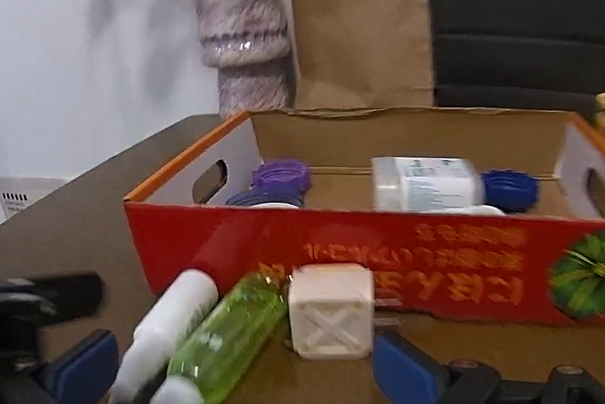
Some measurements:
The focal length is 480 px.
range to the red cardboard box @ (574, 261)	207 millimeters
depth at the beige cube @ (330, 299)	230 millimeters
the beige cube @ (330, 299) width across	42 millimeters
